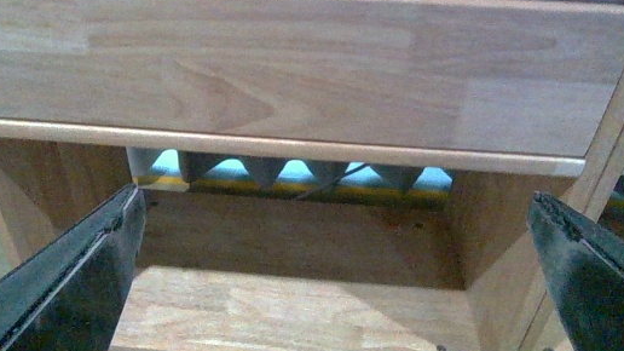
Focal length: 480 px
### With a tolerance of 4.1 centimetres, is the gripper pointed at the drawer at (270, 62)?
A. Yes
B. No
B

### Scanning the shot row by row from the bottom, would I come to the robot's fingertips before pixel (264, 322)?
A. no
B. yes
A

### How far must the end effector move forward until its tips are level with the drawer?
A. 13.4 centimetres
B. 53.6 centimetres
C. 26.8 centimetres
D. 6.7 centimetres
C

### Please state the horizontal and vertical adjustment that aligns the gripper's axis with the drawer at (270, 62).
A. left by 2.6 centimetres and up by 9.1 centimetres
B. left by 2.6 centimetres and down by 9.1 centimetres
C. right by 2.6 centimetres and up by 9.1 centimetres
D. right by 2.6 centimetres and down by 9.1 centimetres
B

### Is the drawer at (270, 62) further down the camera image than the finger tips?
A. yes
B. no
B

